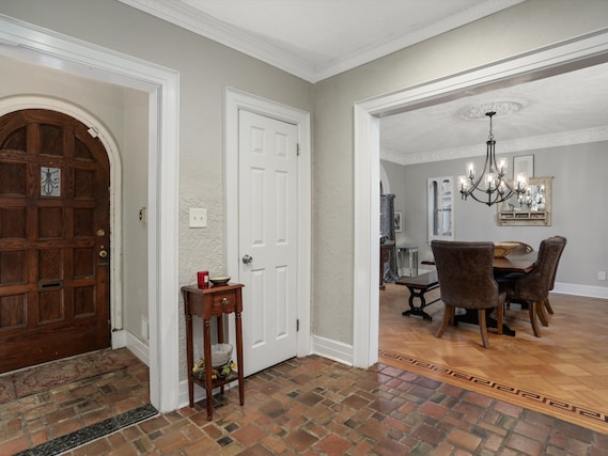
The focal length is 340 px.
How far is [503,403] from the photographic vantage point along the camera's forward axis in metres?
2.24

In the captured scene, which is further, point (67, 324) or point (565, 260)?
point (565, 260)

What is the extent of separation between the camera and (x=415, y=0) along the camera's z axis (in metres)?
2.10

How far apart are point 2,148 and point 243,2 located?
2.17 m

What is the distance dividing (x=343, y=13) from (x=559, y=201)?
5245 mm

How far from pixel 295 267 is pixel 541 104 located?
370cm

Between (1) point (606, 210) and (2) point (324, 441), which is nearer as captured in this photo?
(2) point (324, 441)

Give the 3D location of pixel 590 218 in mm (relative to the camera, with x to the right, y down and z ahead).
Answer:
(4527, -153, 5272)

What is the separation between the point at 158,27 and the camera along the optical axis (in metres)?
2.15

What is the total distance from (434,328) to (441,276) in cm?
81

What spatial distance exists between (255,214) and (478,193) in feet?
17.0

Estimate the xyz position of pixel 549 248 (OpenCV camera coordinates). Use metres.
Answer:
(2.52, 0.21, 3.43)

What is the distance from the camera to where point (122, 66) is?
1990mm

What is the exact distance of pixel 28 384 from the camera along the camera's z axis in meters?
2.52

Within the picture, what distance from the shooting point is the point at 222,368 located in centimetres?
229

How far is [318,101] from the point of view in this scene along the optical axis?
3.10 meters

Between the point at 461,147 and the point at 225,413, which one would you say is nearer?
the point at 225,413

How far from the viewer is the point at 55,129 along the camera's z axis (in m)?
2.88

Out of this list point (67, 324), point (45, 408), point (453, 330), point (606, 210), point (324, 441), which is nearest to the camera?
point (324, 441)

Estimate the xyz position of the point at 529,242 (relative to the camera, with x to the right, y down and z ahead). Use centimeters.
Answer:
(391, 26, 579)

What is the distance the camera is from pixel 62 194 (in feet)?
9.58

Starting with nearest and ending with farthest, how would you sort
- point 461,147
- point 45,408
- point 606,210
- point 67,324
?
point 45,408 → point 67,324 → point 606,210 → point 461,147

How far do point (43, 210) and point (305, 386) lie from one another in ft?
8.45
